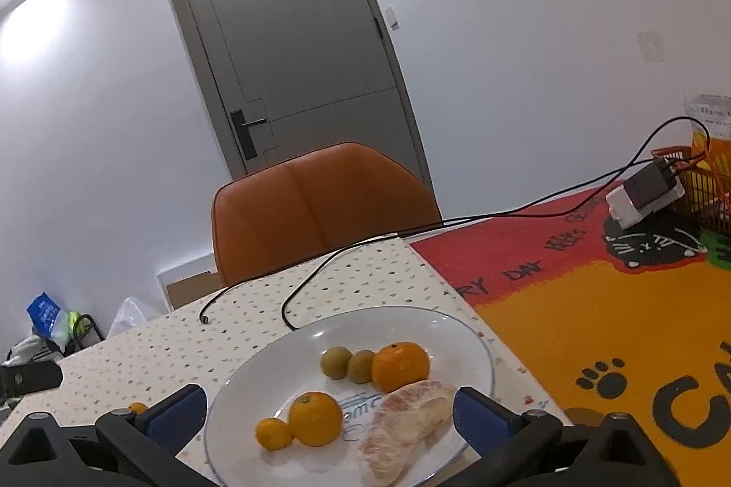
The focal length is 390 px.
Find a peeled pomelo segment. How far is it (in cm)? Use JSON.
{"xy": [402, 432], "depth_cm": 23.0}
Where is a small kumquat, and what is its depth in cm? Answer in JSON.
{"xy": [273, 434], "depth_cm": 26.1}
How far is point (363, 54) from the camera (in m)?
1.52
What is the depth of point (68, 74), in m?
1.33
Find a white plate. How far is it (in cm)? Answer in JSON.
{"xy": [264, 368], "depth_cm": 32.8}
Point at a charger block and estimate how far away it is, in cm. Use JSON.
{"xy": [646, 193], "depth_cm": 35.0}
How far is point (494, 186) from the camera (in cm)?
121.0
